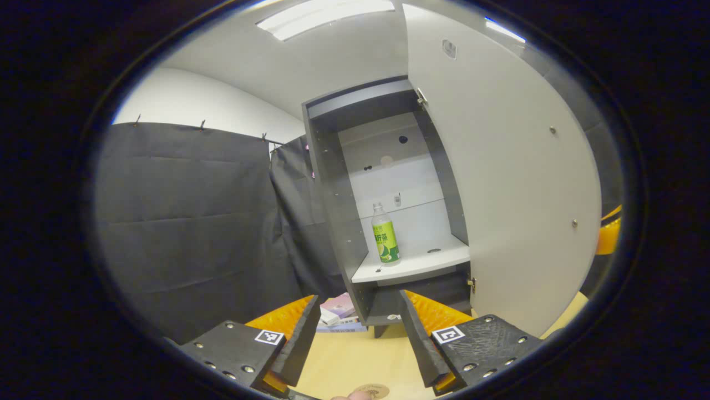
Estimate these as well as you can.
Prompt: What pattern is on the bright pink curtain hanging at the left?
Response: The curtain is black, not pink, and looks plain.

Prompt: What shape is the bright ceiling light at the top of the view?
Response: The ceiling light is a long rectangle.

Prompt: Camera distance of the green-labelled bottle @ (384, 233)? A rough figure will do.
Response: It's roughly 54 cm from the lens.

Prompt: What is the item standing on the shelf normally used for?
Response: It is normally used for holding a drink.

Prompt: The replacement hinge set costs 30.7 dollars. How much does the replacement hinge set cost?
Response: 30.7 dollars

